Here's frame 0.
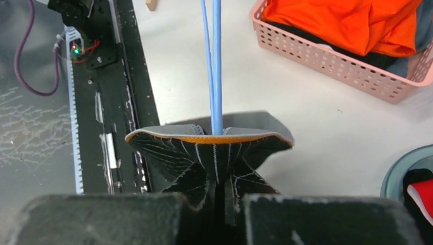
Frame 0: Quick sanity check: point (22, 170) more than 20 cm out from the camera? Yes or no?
Yes.
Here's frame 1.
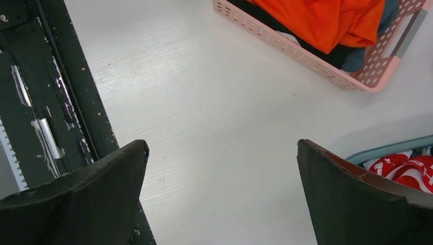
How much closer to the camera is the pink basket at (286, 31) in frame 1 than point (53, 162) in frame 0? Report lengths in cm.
13.6
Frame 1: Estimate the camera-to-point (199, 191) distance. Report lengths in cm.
46.4
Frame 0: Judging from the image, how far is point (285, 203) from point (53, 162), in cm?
58.3
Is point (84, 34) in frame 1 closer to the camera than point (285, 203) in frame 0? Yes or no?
No.
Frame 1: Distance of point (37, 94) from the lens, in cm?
45.3
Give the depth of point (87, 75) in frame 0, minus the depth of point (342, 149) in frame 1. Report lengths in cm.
11.7
